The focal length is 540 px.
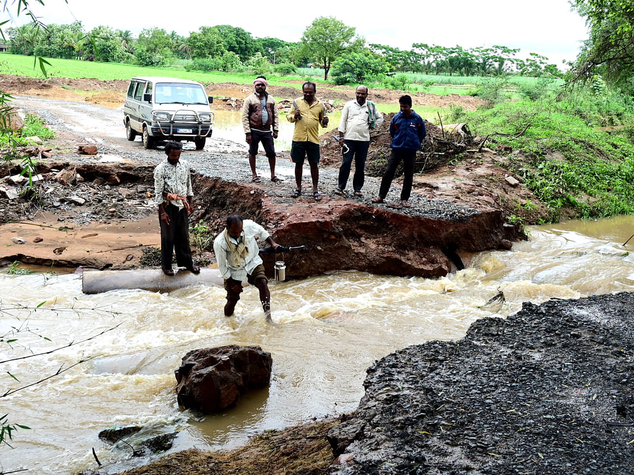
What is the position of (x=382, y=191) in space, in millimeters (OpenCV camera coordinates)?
(1168, -816, 9587)

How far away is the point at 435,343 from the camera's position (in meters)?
5.31

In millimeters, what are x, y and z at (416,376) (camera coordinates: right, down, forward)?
(835, 1169, 4549)

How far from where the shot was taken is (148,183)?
41.1 ft

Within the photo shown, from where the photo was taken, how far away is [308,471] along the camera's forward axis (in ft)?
11.6

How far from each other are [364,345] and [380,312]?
1146 mm

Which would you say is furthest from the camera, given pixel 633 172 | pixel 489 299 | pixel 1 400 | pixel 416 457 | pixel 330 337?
pixel 633 172

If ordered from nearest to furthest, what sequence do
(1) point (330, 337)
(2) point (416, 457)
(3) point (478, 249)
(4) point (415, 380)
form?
(2) point (416, 457), (4) point (415, 380), (1) point (330, 337), (3) point (478, 249)

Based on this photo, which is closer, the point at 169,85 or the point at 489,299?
the point at 489,299

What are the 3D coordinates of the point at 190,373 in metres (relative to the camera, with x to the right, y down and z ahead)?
(-1.14, 1.23, 4.99)

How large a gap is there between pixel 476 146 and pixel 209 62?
165 feet

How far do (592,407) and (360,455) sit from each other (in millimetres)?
1764

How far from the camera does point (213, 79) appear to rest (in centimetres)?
4981

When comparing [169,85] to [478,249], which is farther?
[169,85]

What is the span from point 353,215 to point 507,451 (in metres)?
5.97

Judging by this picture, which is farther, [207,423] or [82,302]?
[82,302]

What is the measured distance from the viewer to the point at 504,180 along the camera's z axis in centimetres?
1372

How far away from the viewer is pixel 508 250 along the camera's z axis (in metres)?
10.4

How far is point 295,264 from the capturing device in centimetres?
864

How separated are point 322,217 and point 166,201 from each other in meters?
2.50

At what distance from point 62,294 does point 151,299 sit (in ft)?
4.29

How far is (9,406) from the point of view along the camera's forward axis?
5.15 m

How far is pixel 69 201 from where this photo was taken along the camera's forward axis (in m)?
11.2
